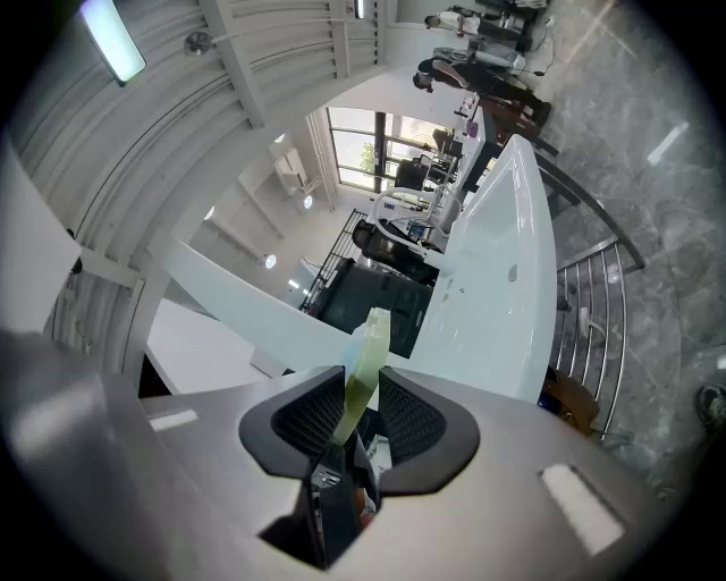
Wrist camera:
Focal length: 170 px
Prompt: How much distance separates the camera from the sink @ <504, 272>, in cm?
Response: 48.3 cm

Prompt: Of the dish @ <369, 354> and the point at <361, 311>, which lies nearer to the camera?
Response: the dish @ <369, 354>

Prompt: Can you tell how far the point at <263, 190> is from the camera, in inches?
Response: 185.0 in

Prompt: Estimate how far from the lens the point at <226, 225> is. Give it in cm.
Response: 419.4 cm

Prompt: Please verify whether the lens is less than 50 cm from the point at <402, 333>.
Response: no

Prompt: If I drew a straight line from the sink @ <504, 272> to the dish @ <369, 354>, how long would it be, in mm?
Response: 610 mm

